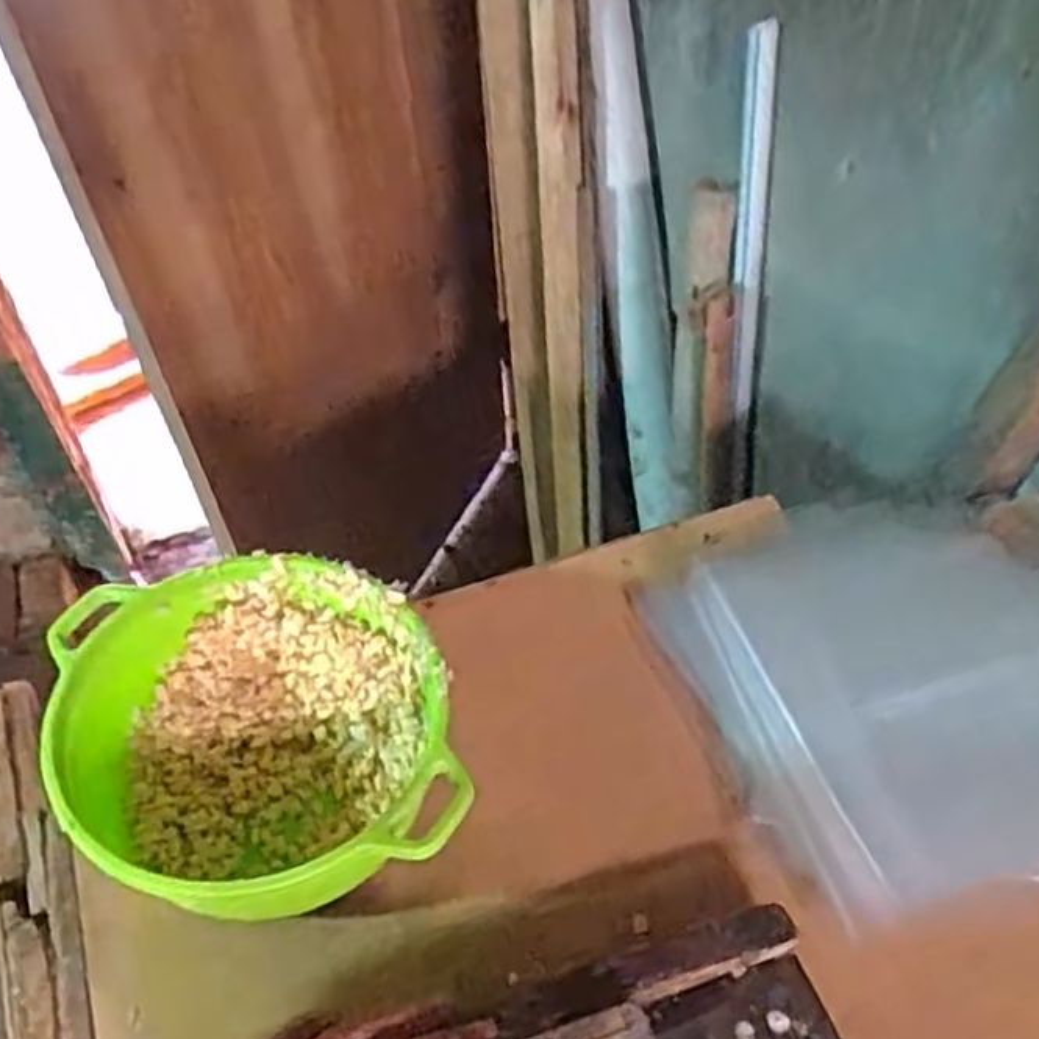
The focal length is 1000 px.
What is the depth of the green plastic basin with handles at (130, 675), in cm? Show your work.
Edge pixels: (40, 779), (471, 779)
Real size ≈ 24.2 cm
Apparent size = 471 − 40 = 431 px
Distance = focal length × real size / apparent size = 1000 × 24.2 / 431 = 56.1 cm
